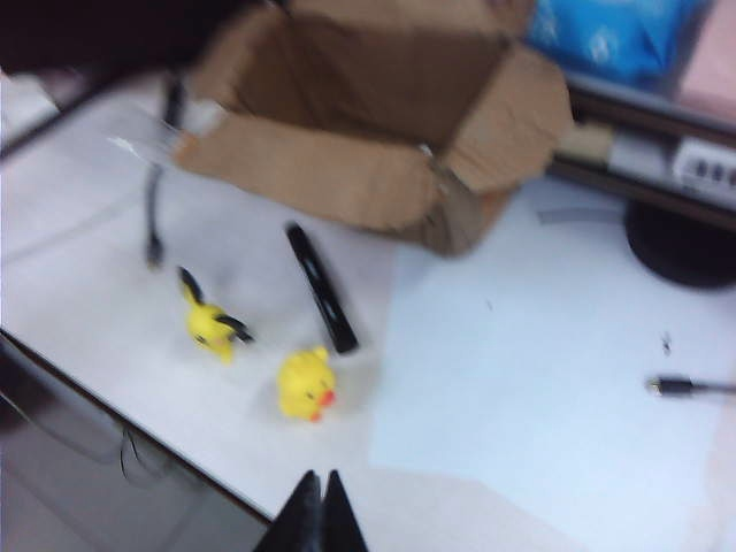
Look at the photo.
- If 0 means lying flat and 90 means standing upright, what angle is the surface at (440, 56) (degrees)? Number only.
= 82
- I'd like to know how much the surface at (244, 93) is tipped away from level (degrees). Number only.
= 83
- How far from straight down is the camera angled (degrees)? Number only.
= 38
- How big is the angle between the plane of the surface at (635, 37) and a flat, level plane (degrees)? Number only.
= 71
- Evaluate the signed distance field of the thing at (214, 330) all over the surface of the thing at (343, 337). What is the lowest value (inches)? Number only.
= 2.2
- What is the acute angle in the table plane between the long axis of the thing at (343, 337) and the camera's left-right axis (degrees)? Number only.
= 68
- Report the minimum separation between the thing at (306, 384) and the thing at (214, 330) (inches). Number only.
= 1.7
